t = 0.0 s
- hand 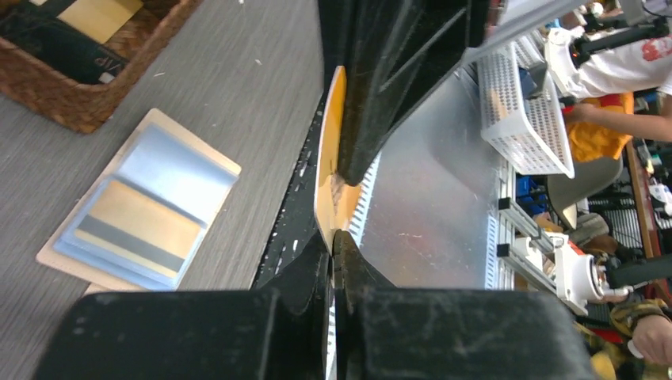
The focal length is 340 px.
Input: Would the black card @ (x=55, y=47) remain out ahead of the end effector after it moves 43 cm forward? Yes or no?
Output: no
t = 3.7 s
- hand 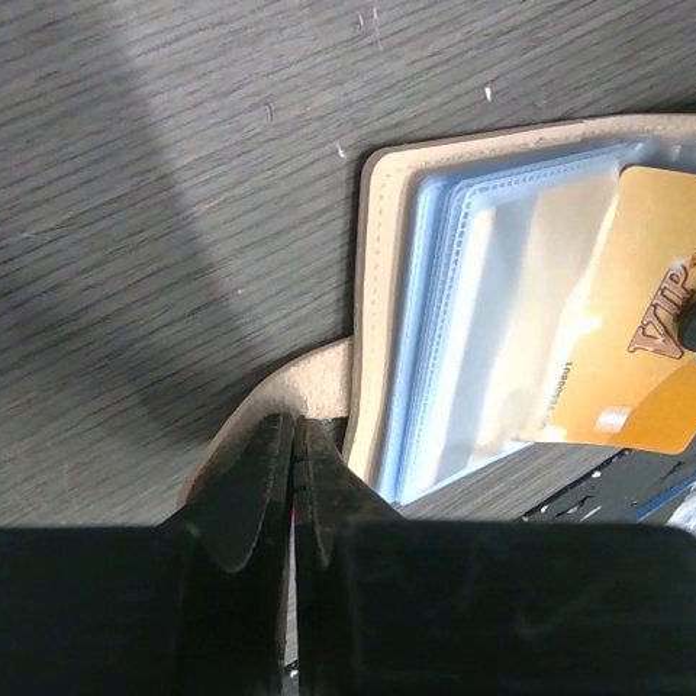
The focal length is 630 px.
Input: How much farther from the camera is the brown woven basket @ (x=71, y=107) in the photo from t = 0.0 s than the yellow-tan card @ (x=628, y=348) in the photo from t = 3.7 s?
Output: 8.0 cm
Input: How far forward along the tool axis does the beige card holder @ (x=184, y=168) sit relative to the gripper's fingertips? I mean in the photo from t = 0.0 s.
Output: 14.5 cm
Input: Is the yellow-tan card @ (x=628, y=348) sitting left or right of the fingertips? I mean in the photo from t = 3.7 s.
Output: right
